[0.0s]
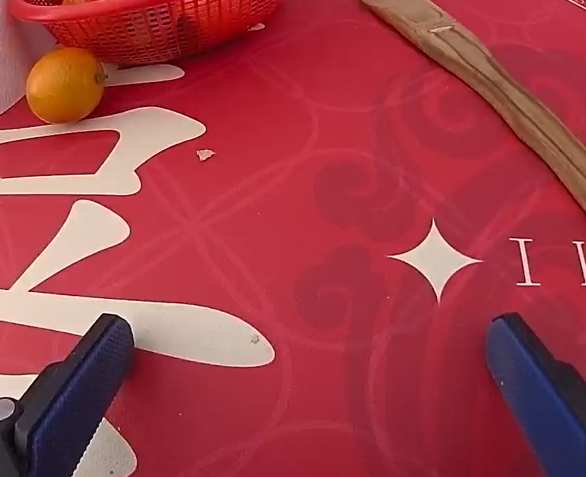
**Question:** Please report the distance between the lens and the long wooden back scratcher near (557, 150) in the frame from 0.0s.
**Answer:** 0.14 m.

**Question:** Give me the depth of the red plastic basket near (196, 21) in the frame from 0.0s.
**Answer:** 0.15 m.

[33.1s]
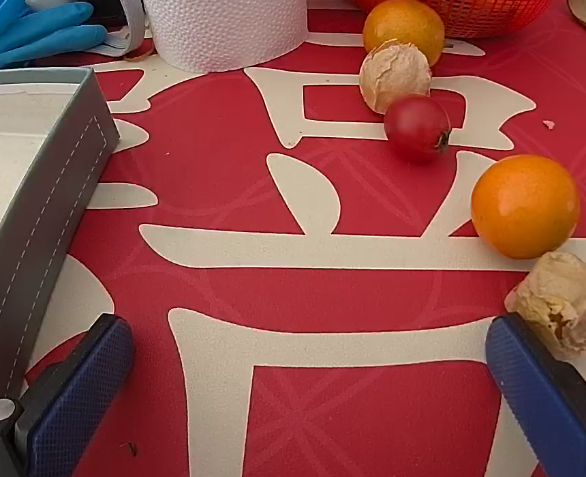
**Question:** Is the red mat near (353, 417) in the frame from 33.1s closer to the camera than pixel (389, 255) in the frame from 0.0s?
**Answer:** Yes.

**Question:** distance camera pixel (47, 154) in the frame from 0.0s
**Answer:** 0.16 m.

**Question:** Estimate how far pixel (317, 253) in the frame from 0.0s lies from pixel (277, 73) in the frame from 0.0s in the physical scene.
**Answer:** 0.09 m.

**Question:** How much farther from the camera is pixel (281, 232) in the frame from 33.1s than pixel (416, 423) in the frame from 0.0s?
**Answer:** 0.03 m.

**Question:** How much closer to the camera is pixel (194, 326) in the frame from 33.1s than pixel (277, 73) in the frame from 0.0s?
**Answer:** 0.06 m.

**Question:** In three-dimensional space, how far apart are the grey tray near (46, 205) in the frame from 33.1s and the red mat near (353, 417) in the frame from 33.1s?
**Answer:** 0.11 m.

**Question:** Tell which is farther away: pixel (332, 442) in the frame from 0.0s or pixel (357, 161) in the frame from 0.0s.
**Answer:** Pixel (357, 161) in the frame from 0.0s.

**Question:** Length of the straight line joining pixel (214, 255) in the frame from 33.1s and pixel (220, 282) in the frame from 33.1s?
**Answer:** 0.01 m.

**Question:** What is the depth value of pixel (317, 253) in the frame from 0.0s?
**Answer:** 0.13 m.

